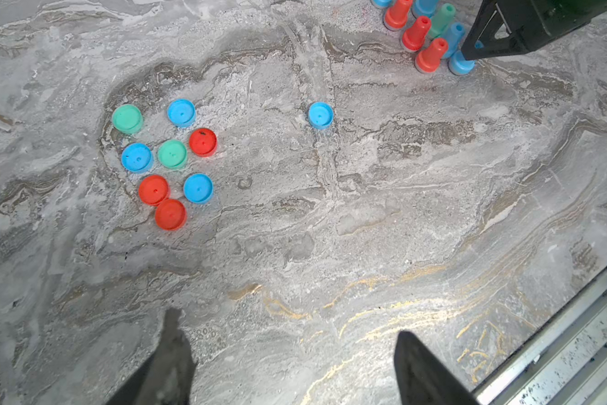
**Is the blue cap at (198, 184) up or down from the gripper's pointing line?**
down

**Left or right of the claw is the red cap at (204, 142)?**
left

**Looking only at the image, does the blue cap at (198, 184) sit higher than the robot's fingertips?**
yes

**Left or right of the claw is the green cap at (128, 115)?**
left

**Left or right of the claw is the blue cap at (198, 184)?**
left

